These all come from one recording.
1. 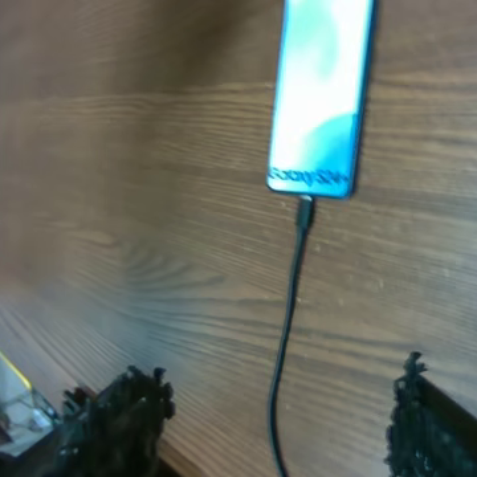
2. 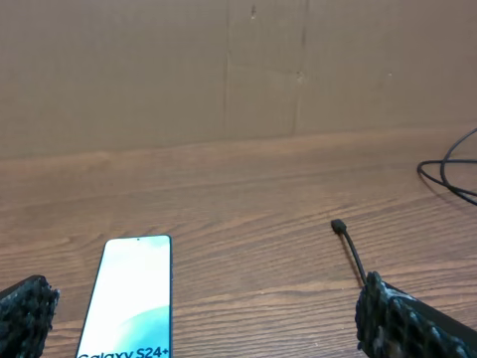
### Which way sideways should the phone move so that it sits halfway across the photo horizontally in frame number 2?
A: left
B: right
B: right

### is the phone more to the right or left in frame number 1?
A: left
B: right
B: right

